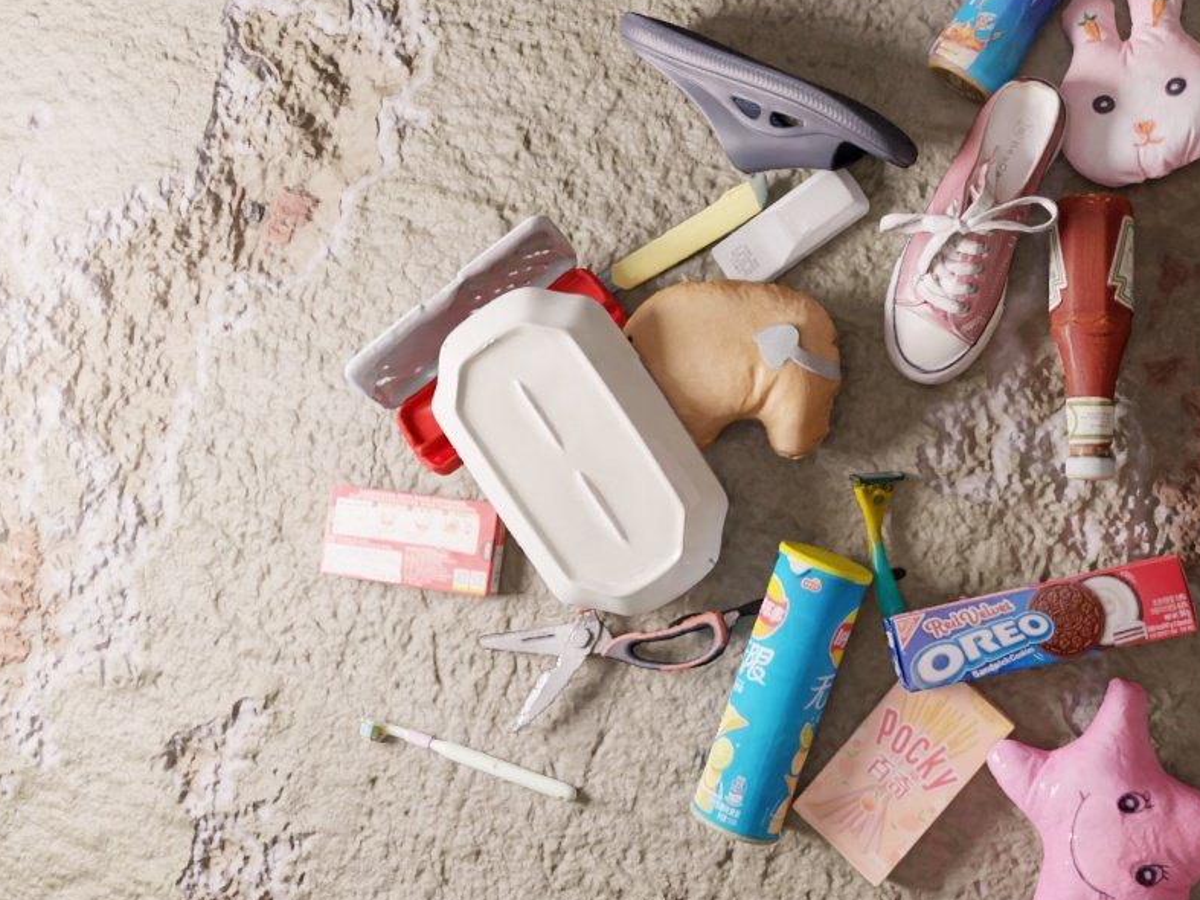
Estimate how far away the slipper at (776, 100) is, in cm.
108.4
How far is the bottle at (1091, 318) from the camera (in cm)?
101.3
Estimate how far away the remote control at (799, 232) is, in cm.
109.9
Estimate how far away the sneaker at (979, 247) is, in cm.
101.8
